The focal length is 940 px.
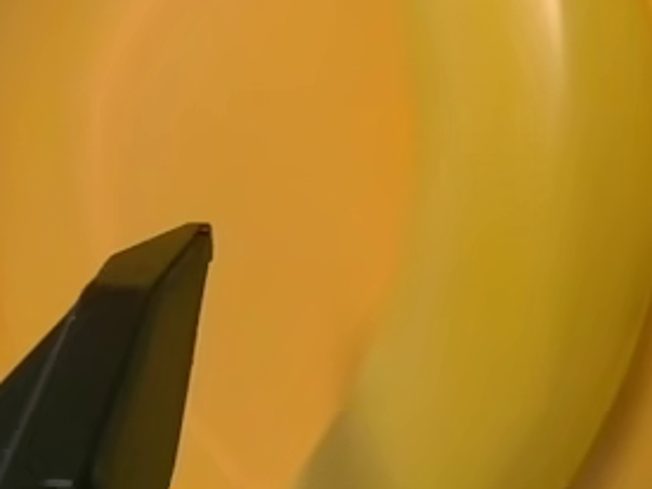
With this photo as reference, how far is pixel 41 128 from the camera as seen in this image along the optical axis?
0.206m

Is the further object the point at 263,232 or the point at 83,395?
the point at 263,232

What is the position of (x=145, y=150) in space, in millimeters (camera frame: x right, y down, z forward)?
(-37, -19, 195)

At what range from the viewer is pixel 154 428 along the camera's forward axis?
10.1cm

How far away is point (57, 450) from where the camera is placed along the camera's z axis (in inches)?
3.26

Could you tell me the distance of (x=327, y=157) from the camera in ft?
0.542

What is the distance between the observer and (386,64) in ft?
0.502

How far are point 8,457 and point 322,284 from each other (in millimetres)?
96

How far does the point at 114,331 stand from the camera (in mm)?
97

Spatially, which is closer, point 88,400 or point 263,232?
point 88,400

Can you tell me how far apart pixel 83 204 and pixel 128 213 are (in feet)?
0.041

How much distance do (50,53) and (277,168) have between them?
0.196 ft

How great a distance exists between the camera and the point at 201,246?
121 mm

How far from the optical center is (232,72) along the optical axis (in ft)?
0.574

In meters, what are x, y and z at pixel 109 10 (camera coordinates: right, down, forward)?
(-0.043, -0.047, 0.189)

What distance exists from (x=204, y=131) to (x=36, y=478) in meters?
0.112
